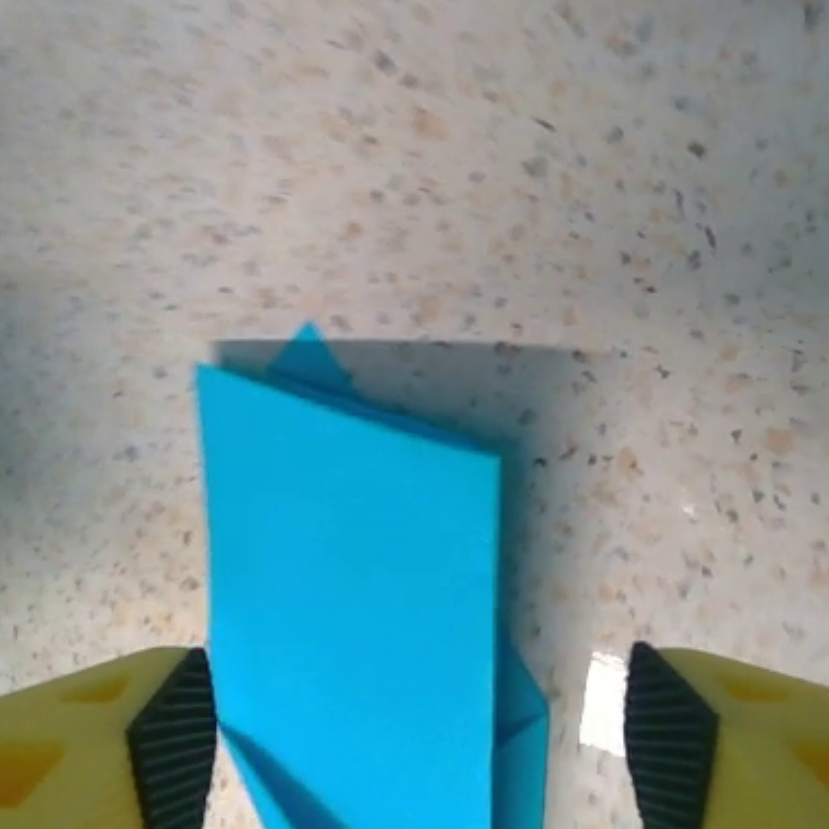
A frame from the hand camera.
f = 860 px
Please say if the paper located at column 351, row 604 is on the left or right of the tool.
1: left
2: right
Answer: 1
What's the range from the camera to the paper located at column 351, row 604?
1: 17.1 centimeters
2: 8.1 centimeters
Answer: 1
